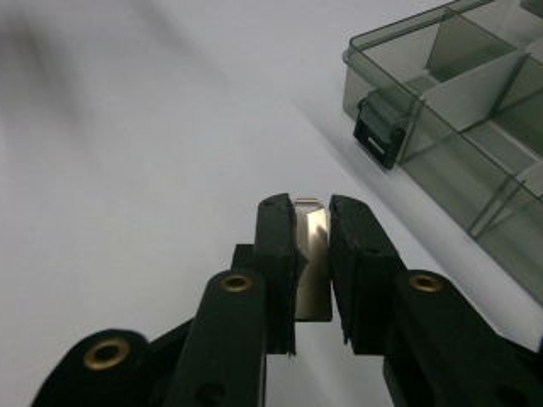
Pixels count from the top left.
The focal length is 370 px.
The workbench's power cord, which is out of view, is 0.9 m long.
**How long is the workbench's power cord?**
0.9 m

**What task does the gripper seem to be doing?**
Holding a small metal piece, perhaps to sort it

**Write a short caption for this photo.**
Robot gripper at work near a clear organizer

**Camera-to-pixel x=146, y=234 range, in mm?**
165

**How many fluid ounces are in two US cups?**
16 fluid ounces

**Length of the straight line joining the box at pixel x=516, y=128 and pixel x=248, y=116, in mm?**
140

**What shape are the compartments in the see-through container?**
They look roughly rectangular.

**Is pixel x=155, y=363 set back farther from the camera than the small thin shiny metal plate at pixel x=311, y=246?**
No

